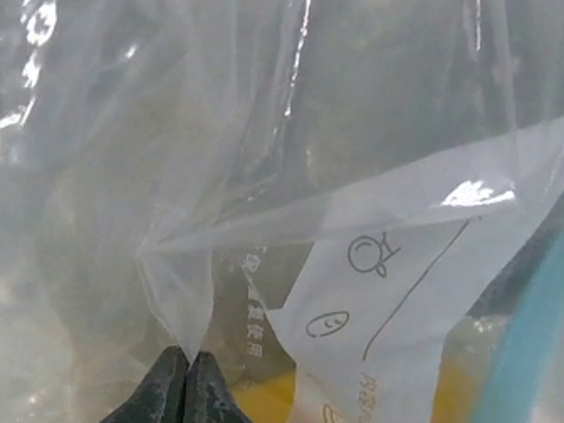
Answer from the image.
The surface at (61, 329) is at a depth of 165 millimetres.
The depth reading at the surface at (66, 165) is 156 millimetres.
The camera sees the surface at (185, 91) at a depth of 161 millimetres.
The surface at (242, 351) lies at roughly 165 millimetres from the camera.
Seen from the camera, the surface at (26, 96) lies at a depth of 149 millimetres.
